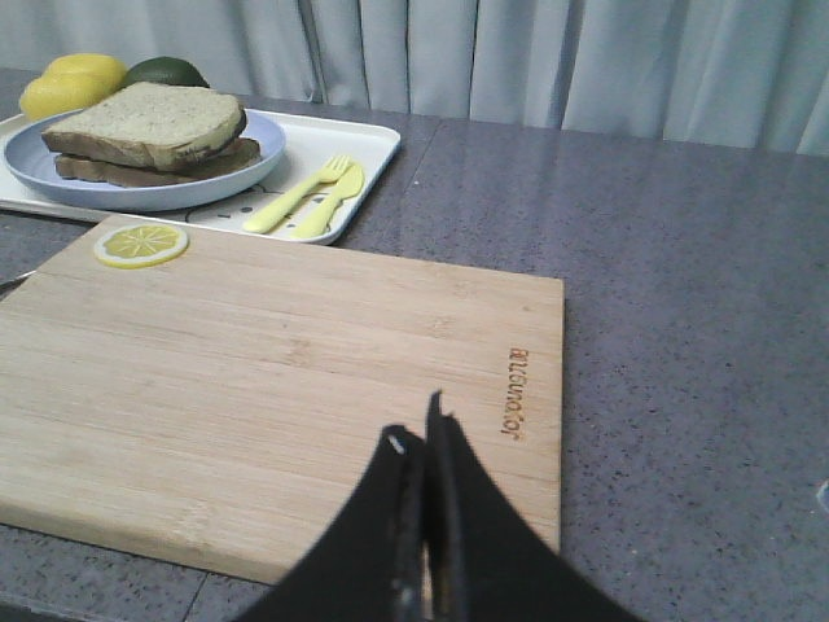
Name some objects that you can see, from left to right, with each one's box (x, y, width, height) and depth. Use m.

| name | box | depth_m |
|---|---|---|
| wooden cutting board | [0, 216, 563, 366] | 0.311 |
| white tray | [0, 110, 400, 135] | 0.657 |
| light blue plate | [4, 110, 282, 103] | 0.532 |
| yellow lemon | [19, 74, 91, 47] | 0.606 |
| sandwich | [41, 83, 219, 104] | 0.493 |
| yellow lemon | [44, 53, 83, 40] | 0.654 |
| lemon slice | [93, 224, 96, 44] | 0.430 |
| yellow plastic fork | [242, 154, 109, 79] | 0.494 |

